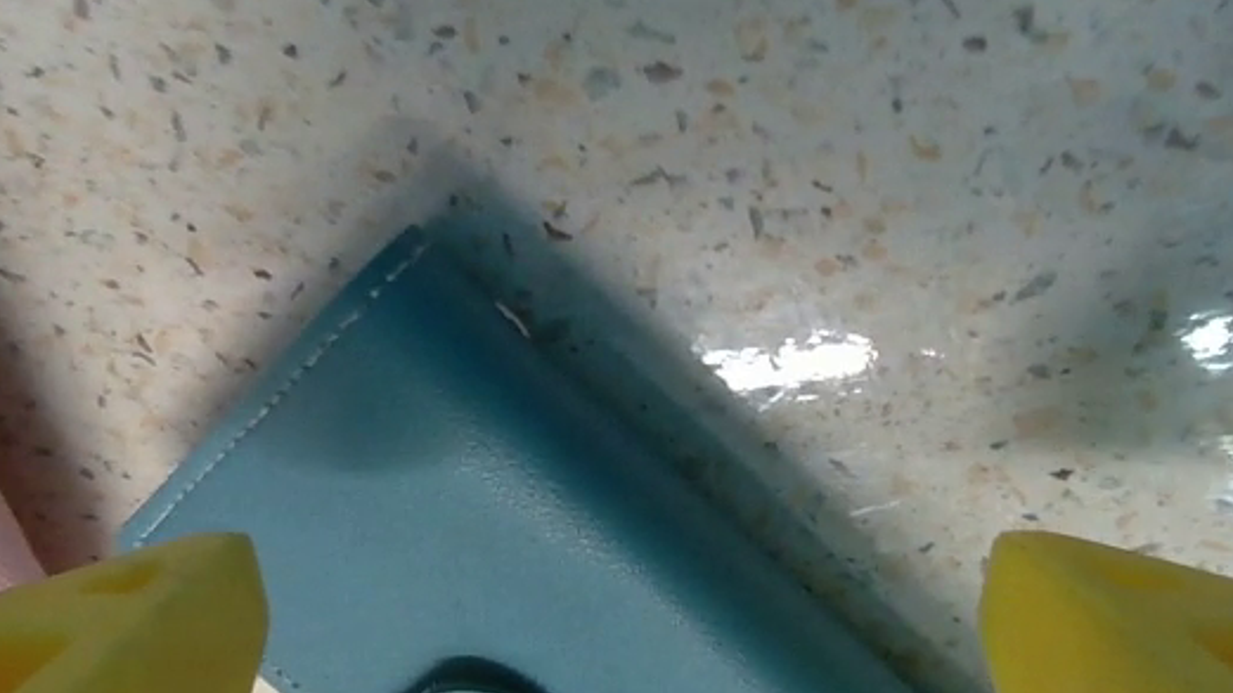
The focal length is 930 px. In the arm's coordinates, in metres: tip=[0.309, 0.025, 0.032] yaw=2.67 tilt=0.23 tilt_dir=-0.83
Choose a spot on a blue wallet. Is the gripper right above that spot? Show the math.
Blue wallet: at (517, 609)
Going straight down, the gripper lands at: (642, 504)
Offset right in the picture ≈ -0.014 m
Offset up in the picture ≈ -0.016 m
Picture right, in the arm's axes = (cos(yaw), sin(yaw)) = (cos(2.67), sin(2.67)) = (-0.891, 0.454)
Picture up, in the arm's axes = (-sin(yaw), cos(yaw)) = (-0.454, -0.891)
Move = offset right × picture right + offset up × picture up = -0.014 × (-0.891, 0.454) + (-0.016) × (-0.454, -0.891) = (0.020, 0.008) m
Goal = tip + move = (0.309, 0.025) + (0.020, 0.008) = (0.329, 0.033) m
Distance to move = √(0.020² + 0.008²) = 0.022 m
Lined up (within 0.02 m)? 0.022 ≥ 0.02, so no
